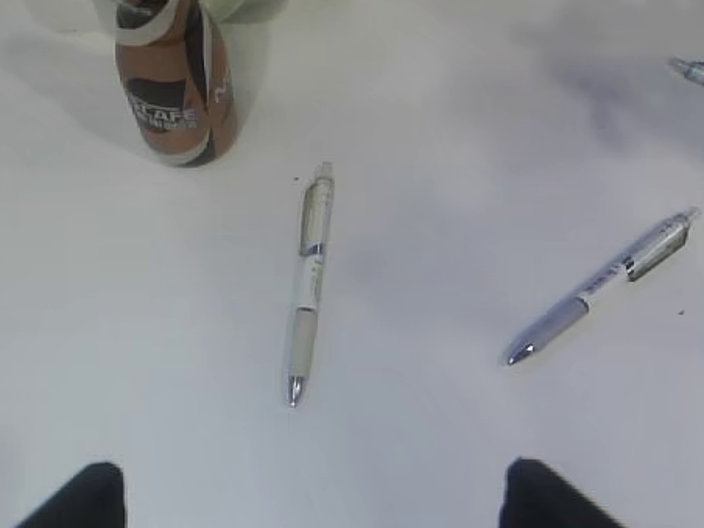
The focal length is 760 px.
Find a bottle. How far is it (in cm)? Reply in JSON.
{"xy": [175, 73], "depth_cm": 37.5}
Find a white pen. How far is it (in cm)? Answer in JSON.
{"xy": [316, 214], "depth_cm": 44.2}
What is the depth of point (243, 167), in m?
0.460
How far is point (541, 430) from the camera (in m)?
0.412
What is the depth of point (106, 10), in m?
0.492
